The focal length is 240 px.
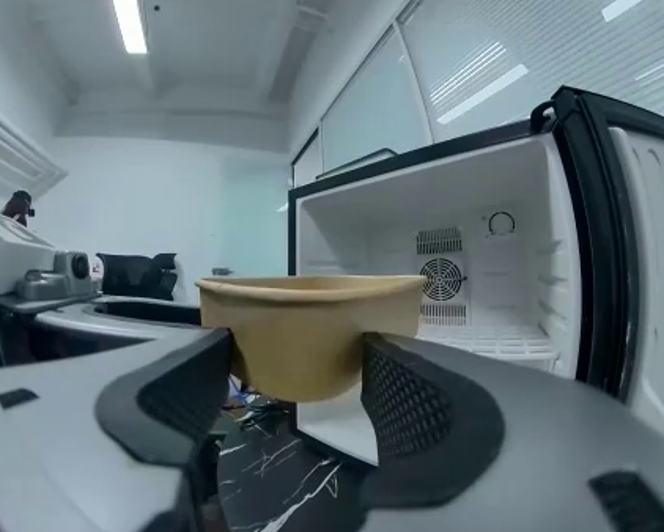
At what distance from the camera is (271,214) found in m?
2.56

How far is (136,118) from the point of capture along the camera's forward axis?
1866 mm

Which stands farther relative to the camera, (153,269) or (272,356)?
(153,269)

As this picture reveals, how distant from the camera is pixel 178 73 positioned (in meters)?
1.90

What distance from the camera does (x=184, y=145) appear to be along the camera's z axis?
7.026ft

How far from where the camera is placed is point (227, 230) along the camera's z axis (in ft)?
7.71

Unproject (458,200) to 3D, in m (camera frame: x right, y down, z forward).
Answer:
(0.220, -0.105, 0.380)

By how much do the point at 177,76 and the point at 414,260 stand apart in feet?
11.02

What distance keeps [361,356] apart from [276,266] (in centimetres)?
253.5

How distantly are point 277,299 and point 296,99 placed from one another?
9.971 ft

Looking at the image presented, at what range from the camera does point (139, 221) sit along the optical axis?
1.94 m

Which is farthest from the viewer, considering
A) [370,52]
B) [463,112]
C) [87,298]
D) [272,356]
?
[370,52]

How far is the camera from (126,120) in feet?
5.96

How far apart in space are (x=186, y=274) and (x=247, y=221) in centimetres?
86.5

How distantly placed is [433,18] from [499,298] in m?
1.23

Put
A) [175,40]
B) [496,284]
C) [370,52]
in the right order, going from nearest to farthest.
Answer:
1. [496,284]
2. [370,52]
3. [175,40]

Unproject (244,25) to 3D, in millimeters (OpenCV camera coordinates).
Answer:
(-817, -2379, 1532)

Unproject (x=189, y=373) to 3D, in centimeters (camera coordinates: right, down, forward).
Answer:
(-4.3, 3.6, 6.5)

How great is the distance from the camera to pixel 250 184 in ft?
8.11

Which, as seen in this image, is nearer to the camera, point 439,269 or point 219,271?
point 439,269

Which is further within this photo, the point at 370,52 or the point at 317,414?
the point at 370,52

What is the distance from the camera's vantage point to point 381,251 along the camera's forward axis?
539 mm

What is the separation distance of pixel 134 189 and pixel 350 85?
92.93 inches
